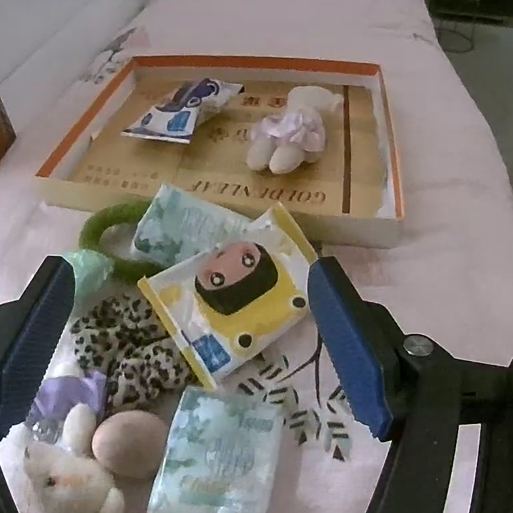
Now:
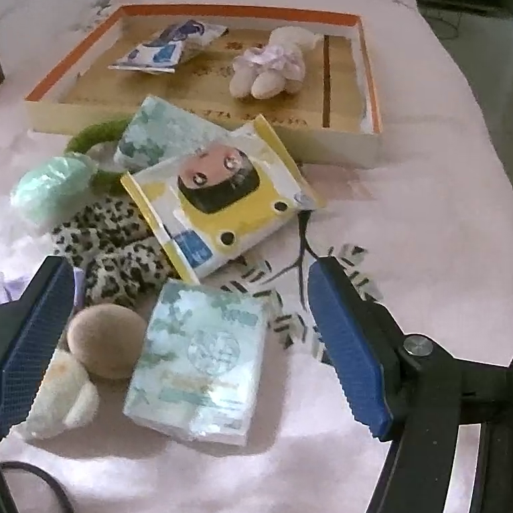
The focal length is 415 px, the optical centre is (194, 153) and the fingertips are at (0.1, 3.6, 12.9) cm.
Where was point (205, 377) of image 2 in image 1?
[222, 480]
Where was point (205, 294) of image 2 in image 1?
[223, 402]
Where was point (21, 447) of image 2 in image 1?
out of view
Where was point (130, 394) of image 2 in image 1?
[153, 498]
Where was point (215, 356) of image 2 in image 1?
[232, 462]
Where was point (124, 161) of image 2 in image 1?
[140, 255]
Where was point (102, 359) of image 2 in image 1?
[126, 465]
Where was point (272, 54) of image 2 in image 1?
[291, 124]
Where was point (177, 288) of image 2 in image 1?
[196, 395]
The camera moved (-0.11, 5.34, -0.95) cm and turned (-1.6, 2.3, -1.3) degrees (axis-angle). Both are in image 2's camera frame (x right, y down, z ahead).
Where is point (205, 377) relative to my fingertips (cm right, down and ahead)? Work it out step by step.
Same point in image 1: (222, 480)
Lens distortion: too large to triangulate
Estimated depth ~ 16.9 cm
Right of the camera ~ 0.5 cm
Down from the camera ~ 10.2 cm
Offset = (right, down, depth) - fingertips = (0.5, 10.2, 16.9) - (0.1, 3.6, 12.9) = (0.4, 6.6, 4.0) cm
Between the fingers? no
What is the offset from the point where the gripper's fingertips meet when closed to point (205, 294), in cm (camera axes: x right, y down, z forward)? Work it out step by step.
Same point in image 1: (223, 402)
Lens distortion: too large to triangulate
Estimated depth ~ 20.2 cm
Right of the camera ~ 0.6 cm
Down from the camera ~ 7.1 cm
Offset = (right, down, depth) - fingertips = (0.6, 7.1, 20.2) - (0.1, 3.6, 12.9) = (0.5, 3.5, 7.3) cm
Between the fingers? no
